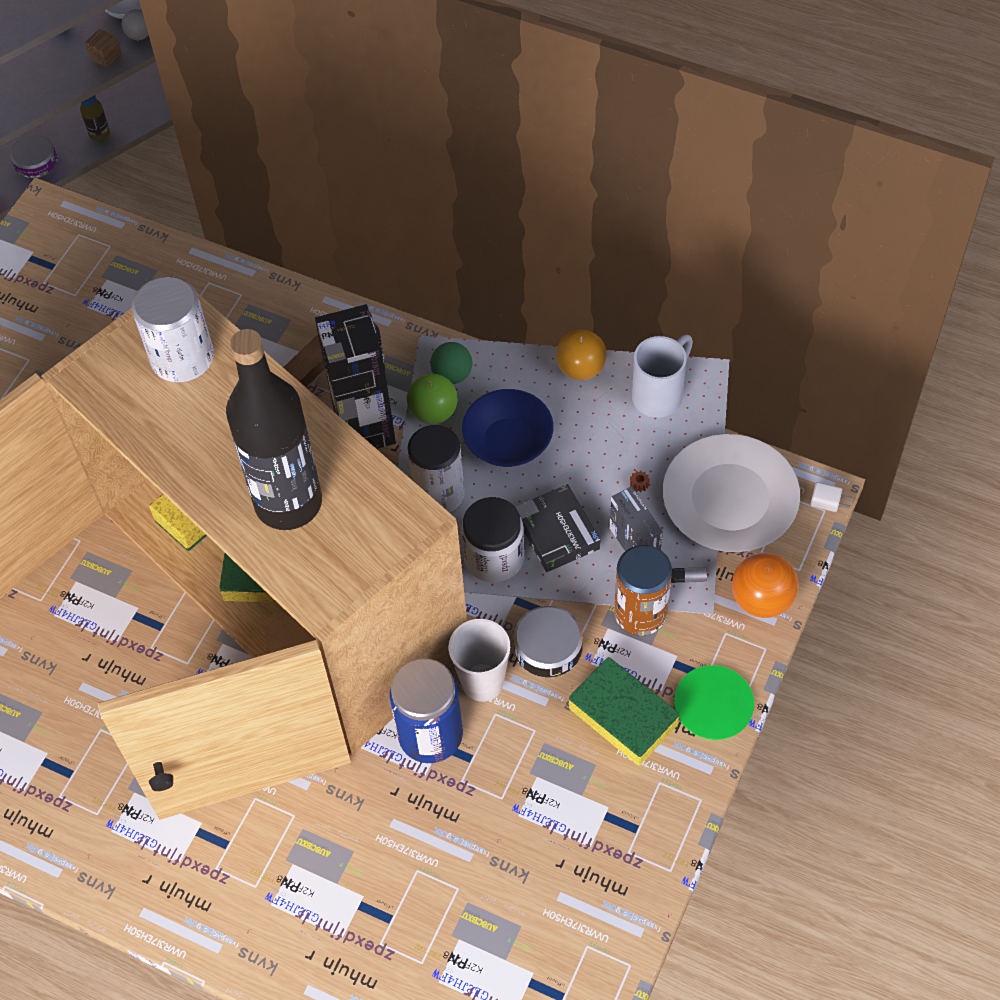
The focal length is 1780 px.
Guess how far the surface at (291, 727) is from the lens. Reply in plain English. Answer: About 6.6 feet from the camera.
Guess how far the gear at (639, 477) is from the lens. Reply in plain English. Answer: About 7.6 feet from the camera.
Guess how far the jar at (492, 539) is from the lens. Reply in plain English. Answer: About 7.2 feet from the camera.
Guess how far the battery at (689, 575) is from the lens. Reply in plain English. Answer: About 7.3 feet from the camera.
